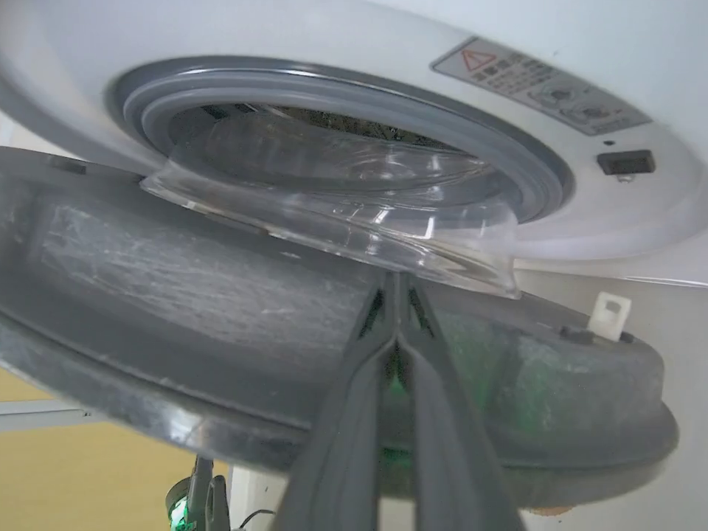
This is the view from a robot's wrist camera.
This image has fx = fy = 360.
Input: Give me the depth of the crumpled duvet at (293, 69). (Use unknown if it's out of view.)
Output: unknown
